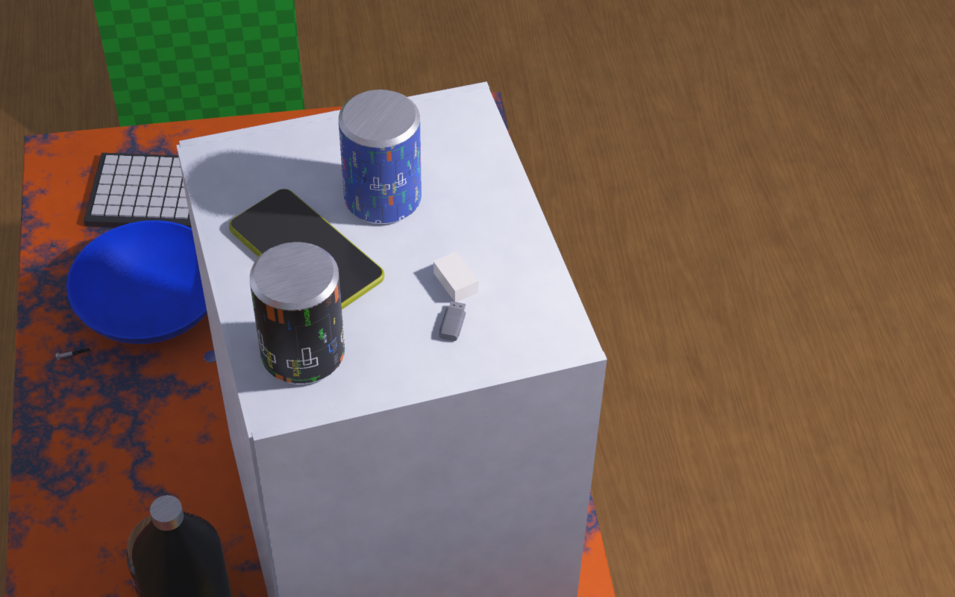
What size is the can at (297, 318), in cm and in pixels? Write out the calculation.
Actual size ≈ 12.6 cm
Edges: (290, 242), (304, 383)
Apparent size = √((304 − 290)² + (383 − 242)²) = 142 px
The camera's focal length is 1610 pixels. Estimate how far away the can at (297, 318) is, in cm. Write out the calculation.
Distance = focal length × actual size / apparent size = 1610 × 12.6 / 142 = 142.9 cm
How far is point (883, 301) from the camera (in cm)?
311.4
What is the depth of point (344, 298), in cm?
145.0
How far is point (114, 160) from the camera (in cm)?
224.2
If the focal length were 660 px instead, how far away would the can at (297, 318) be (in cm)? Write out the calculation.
Distance = focal length × actual size / apparent size = 660 × 12.6 / 142 = 58.6 cm
